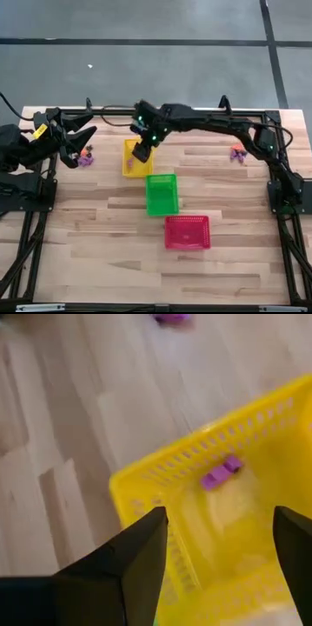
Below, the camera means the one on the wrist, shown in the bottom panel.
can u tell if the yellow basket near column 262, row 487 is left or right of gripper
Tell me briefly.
Right, as far as I can tell.
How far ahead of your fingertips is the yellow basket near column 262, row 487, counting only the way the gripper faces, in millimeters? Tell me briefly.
The yellow basket near column 262, row 487 is 104 mm ahead.
